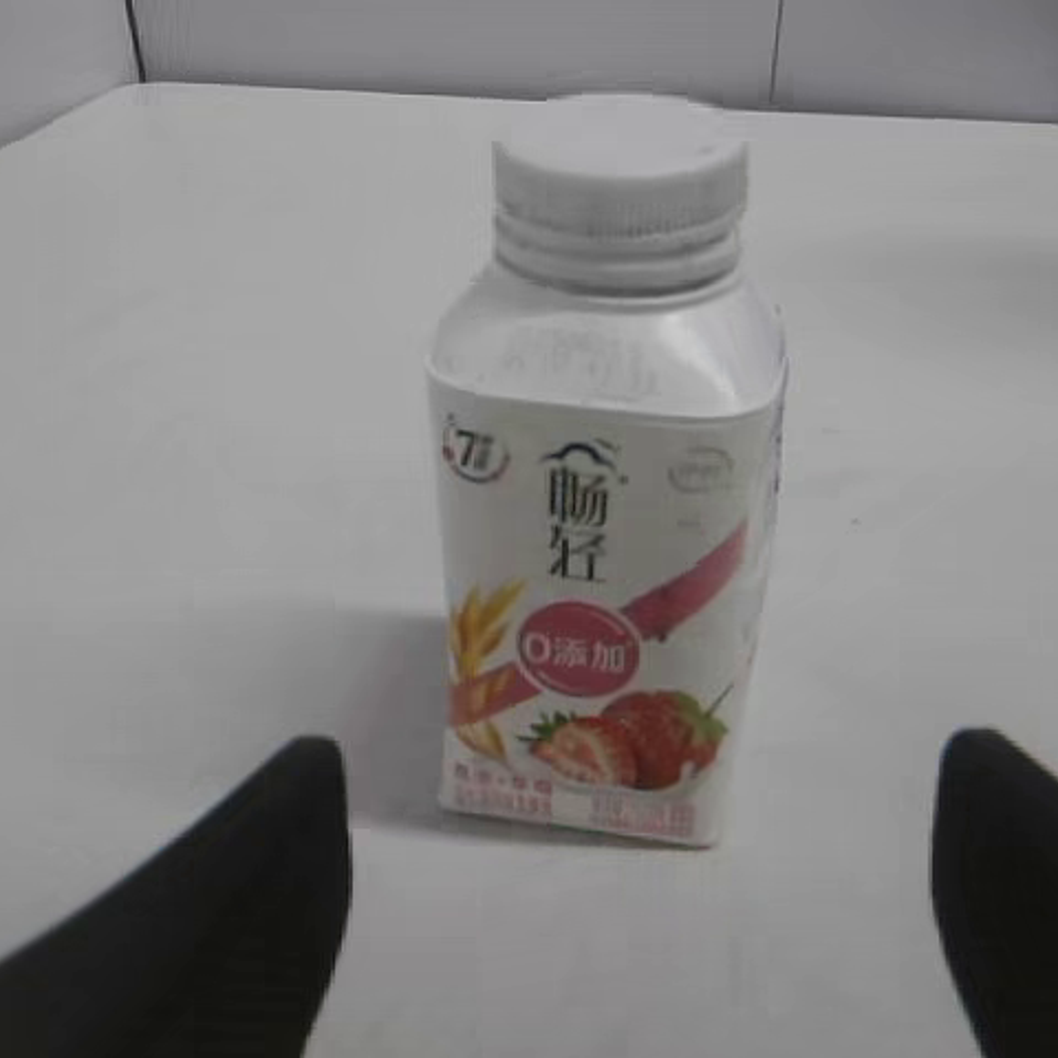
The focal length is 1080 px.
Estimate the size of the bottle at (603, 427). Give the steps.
Physical size ≈ 12.7 cm
Endpoints: (584, 829), (620, 100)
Size in the image = √((620 − 584)² + (829 − 100)²) = 730 px
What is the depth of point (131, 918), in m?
0.08
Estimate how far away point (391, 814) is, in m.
0.20
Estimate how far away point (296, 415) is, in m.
0.34
